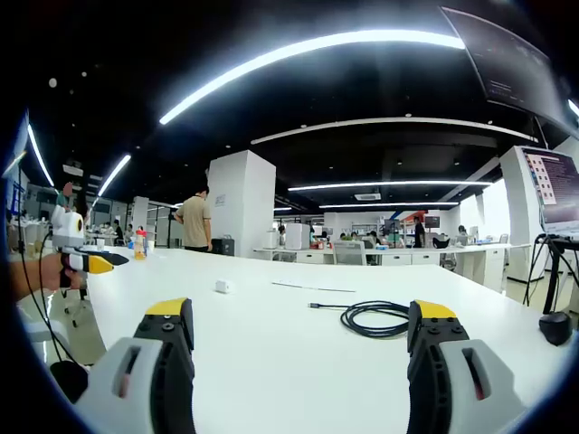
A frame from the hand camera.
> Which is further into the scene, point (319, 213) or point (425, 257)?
Point (319, 213)
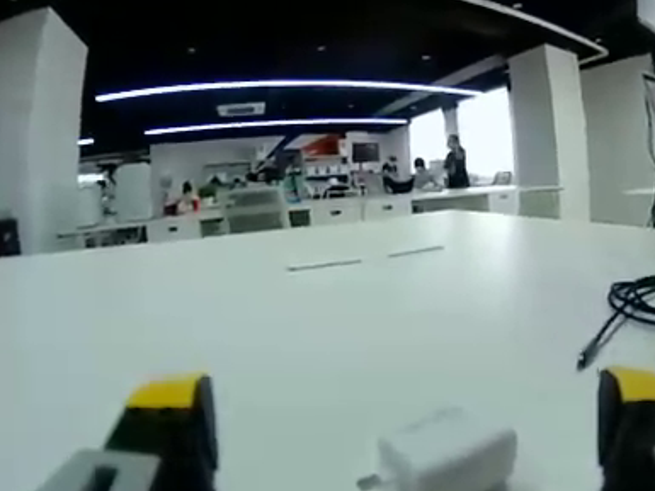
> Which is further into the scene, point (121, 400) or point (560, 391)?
Point (121, 400)
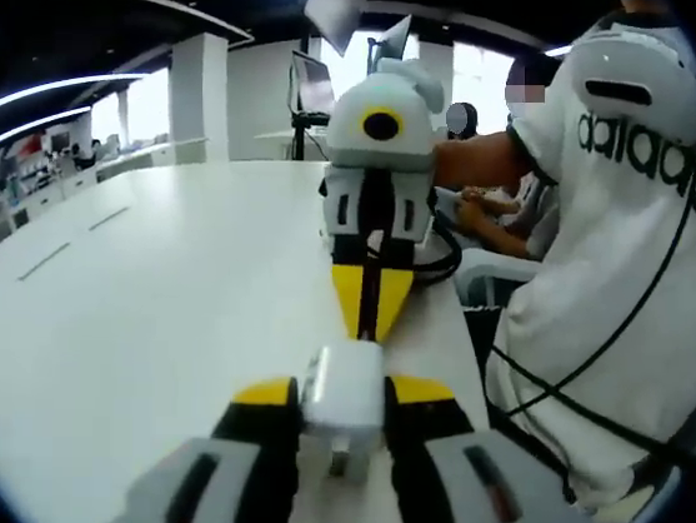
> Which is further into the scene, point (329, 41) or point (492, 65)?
Point (492, 65)
